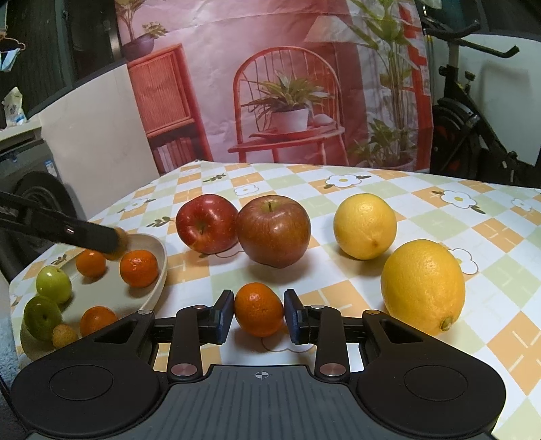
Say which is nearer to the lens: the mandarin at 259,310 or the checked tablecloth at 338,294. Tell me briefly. I'd say the mandarin.
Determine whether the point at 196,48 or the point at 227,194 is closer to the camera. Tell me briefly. I'd say the point at 227,194.
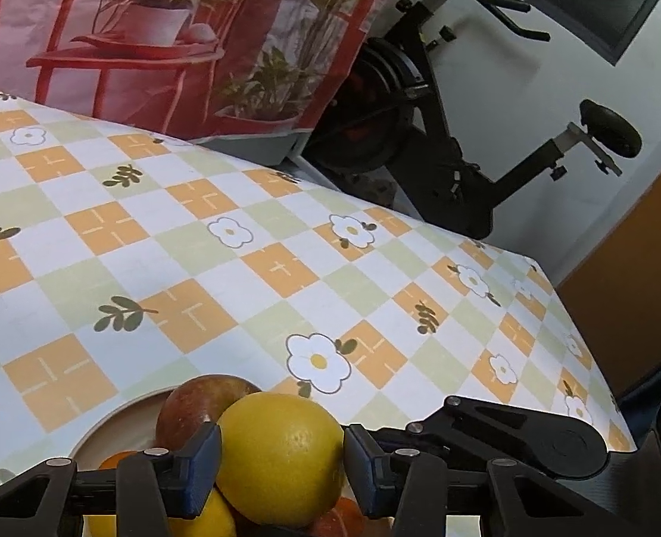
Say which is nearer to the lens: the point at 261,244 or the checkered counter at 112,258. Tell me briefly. I'd say the checkered counter at 112,258.
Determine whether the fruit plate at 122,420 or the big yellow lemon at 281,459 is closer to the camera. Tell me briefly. I'd say the big yellow lemon.
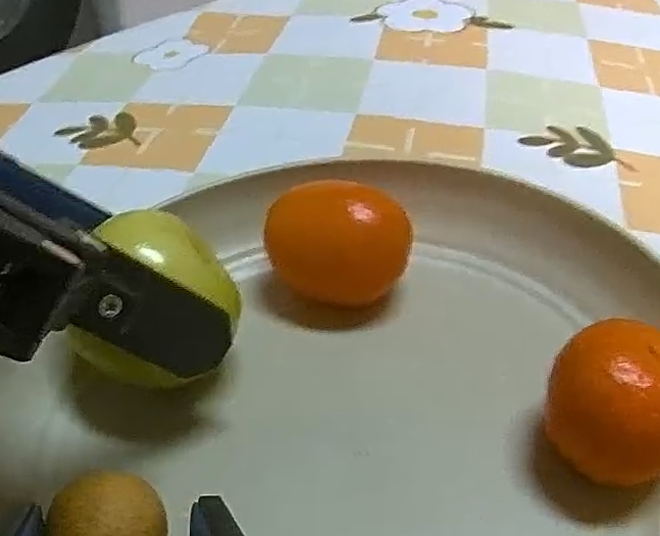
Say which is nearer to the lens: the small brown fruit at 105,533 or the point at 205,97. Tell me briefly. I'd say the small brown fruit at 105,533.
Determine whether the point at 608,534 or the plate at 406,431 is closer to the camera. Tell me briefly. I'd say the point at 608,534.
